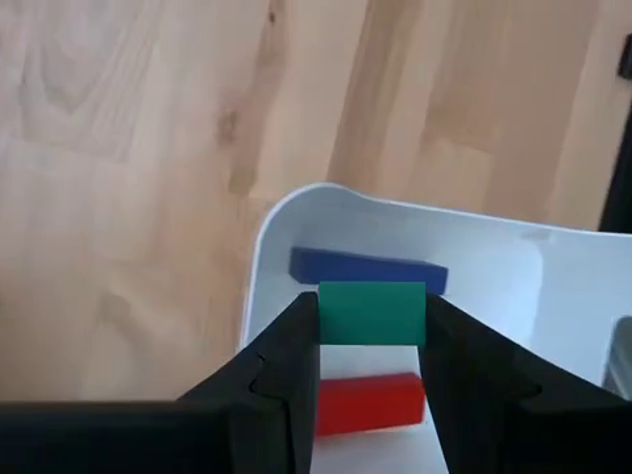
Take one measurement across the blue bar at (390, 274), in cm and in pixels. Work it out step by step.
Real span: about 9.0 cm
Endpoints: (289, 264), (447, 280)
Span in the image = sqrt((447 - 289)^2 + (280 - 264)^2) = 159 px
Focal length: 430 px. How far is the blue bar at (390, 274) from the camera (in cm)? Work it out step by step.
Depth = focal length * real span / span in the image = 430 * 9.0 / 159 = 24.3 cm
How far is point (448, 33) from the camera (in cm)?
22.8
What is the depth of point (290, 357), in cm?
7.1
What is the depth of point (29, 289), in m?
0.190
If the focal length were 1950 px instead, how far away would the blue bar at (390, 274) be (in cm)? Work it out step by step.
Depth = focal length * real span / span in the image = 1950 * 9.0 / 159 = 110.4 cm
